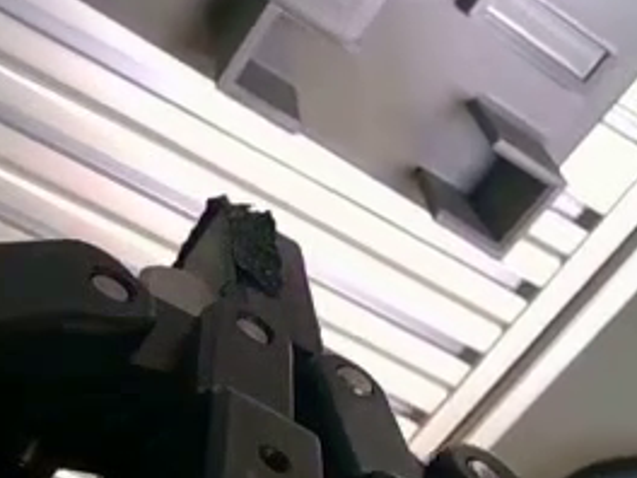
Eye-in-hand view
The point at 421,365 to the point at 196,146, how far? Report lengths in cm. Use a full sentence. The segment joining the point at 421,365 and the point at 196,146 has a length of 14.7 centimeters.
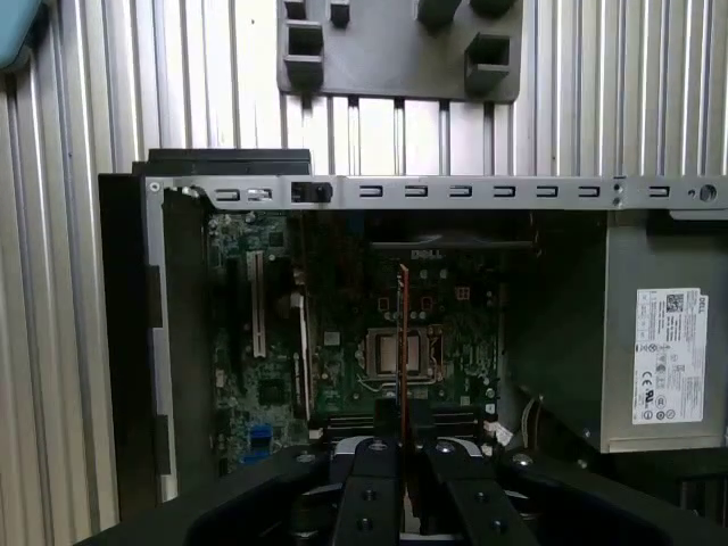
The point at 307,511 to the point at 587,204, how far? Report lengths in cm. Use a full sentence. The segment joining the point at 307,511 and the point at 587,204 has a length of 19.9 centimeters.
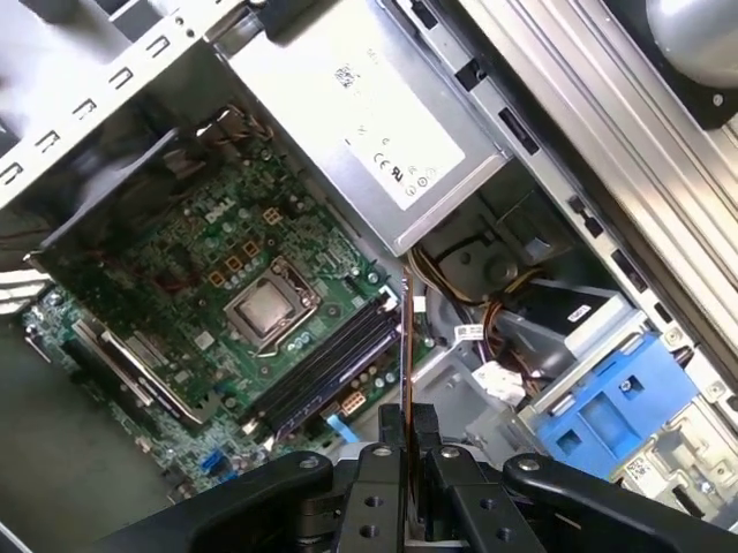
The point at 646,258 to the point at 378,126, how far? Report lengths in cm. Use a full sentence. The segment joining the point at 646,258 and the point at 378,126 has a length of 15.1 centimeters.
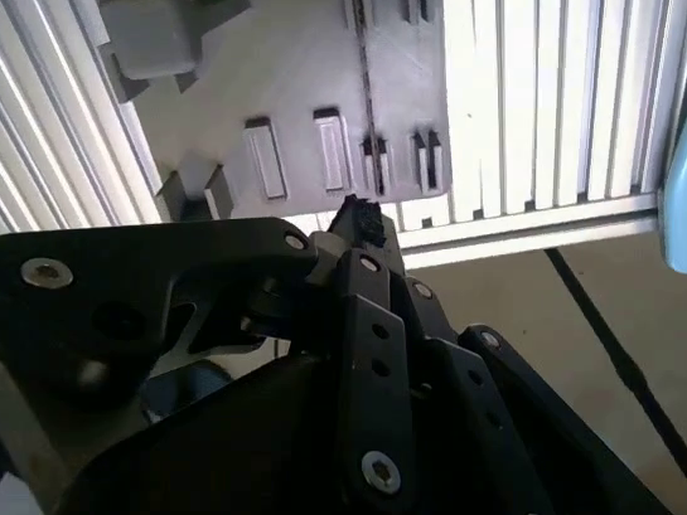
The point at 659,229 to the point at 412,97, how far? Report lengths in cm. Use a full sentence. The segment joining the point at 659,229 and the point at 412,97 has a length of 21.8 centimeters.
